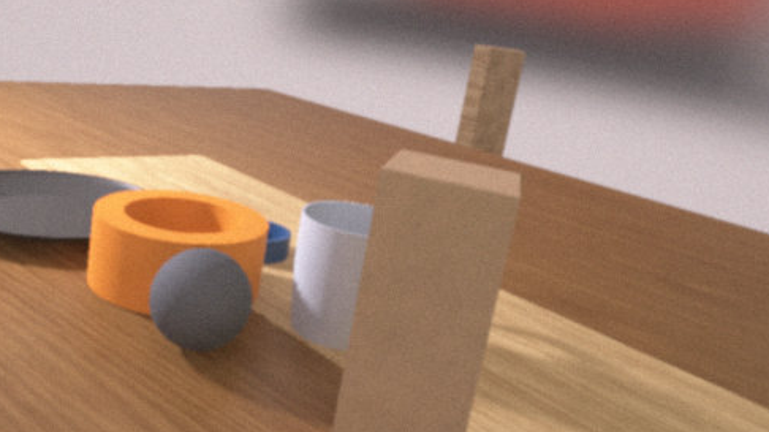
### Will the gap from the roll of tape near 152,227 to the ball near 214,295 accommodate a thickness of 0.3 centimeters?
Yes

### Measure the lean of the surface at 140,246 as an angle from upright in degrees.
0°

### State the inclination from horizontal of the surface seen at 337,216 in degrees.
90°

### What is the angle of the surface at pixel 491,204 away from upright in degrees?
0°

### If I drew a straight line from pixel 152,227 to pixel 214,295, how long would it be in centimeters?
15.1 centimeters

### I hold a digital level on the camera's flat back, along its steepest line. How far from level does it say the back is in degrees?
75°

